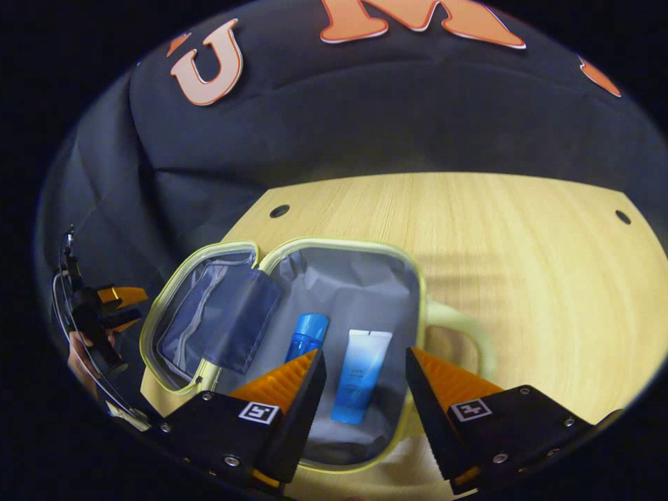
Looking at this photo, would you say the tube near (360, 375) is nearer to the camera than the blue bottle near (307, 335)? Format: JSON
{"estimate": true}
